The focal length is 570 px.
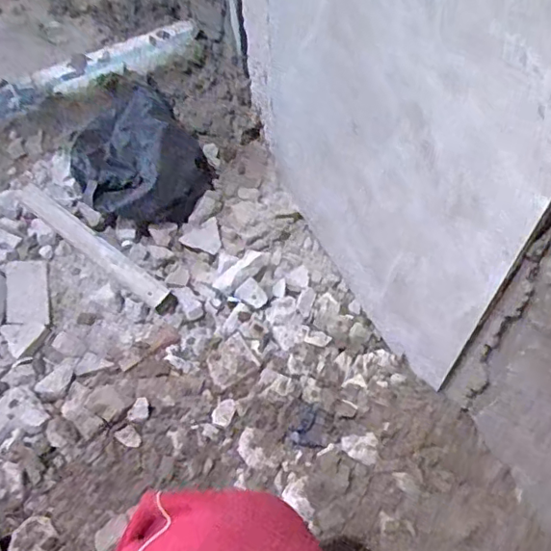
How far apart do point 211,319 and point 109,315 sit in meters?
0.16

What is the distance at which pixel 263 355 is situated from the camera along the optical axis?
80.4 cm

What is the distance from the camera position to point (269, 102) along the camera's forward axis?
2.994ft

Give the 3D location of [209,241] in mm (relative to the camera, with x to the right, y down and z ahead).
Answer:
(-106, -55, 912)

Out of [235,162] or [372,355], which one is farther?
[235,162]

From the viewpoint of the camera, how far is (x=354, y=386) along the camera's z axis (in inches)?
28.97

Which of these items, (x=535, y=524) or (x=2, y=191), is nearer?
(x=535, y=524)

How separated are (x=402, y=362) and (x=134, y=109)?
61.3cm

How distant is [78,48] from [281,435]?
3.707ft

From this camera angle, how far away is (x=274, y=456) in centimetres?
69.4

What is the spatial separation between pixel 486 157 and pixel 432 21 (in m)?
0.11

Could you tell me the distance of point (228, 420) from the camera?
0.75 metres

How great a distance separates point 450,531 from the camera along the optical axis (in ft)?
1.97

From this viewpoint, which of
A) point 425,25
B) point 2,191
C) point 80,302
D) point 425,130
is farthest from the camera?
point 2,191

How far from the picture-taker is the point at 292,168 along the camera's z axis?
92.3 cm

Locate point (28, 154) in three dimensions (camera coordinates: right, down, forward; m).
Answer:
(-0.451, -0.220, 1.036)

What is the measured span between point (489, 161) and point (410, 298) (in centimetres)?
26.0

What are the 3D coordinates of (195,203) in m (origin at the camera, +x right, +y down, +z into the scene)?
(-0.135, -0.121, 0.956)

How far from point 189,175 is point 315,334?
1.142 feet

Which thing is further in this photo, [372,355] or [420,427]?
[372,355]

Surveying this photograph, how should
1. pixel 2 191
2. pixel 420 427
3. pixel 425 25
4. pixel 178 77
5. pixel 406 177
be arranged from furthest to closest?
pixel 178 77, pixel 2 191, pixel 420 427, pixel 406 177, pixel 425 25

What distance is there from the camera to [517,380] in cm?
54.1

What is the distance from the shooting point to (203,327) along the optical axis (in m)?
0.84
